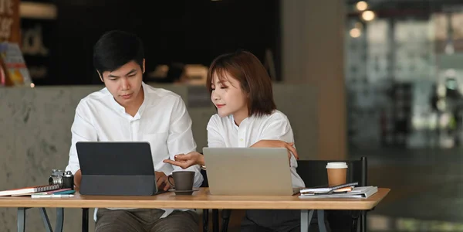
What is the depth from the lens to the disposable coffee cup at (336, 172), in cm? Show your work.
Opposite edges: (336, 161), (336, 185)
Physical span parallel to the image plane ≈ 8.5 cm
Span in pixels = 185 - 161 = 24 px
Focal length ≈ 1300 px
Distance = focal length · physical span / span in pixels = 1300 · 8.5 / 24 = 460.4 cm
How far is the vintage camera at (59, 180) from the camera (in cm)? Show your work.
Opposite edges: (48, 179), (73, 179)
Physical span parallel to the image plane ≈ 9.2 cm
Span in pixels = 73 - 48 = 25 px
Distance = focal length · physical span / span in pixels = 1300 · 9.2 / 25 = 478.4 cm
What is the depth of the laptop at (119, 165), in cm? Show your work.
Opposite edges: (79, 191), (163, 191)
Physical span parallel to the image plane ≈ 28.9 cm
Span in pixels = 163 - 79 = 84 px
Distance = focal length · physical span / span in pixels = 1300 · 28.9 / 84 = 447.3 cm
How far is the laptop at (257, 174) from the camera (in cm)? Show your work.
Opposite edges: (206, 172), (291, 172)
Physical span parallel to the image plane ≈ 27.8 cm
Span in pixels = 291 - 206 = 85 px
Distance = focal length · physical span / span in pixels = 1300 · 27.8 / 85 = 425.2 cm
